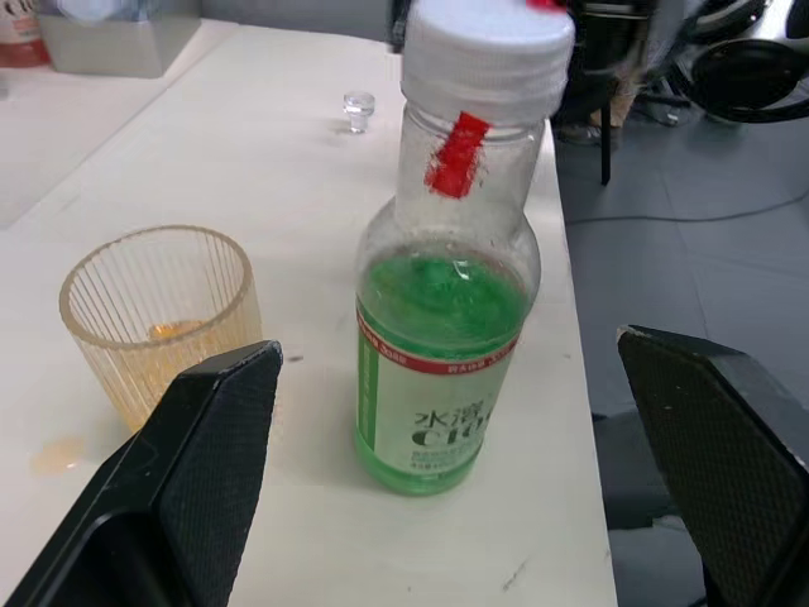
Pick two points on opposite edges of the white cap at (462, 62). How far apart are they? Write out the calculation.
Physical size ≈ 3.8 cm
Endpoints: (402, 62), (568, 62)
Size in pixels = 568 - 402 = 166 px
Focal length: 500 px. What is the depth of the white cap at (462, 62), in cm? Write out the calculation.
Depth = focal length * physical size / size in pixels = 500 * 3.8 / 166 = 11.4 cm
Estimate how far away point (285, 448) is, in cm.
24.2
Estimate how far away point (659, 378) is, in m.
0.085
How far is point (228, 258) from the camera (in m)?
0.209
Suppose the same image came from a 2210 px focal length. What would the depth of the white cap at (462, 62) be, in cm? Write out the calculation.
Depth = focal length * physical size / size in pixels = 2210 * 3.8 / 166 = 50.6 cm
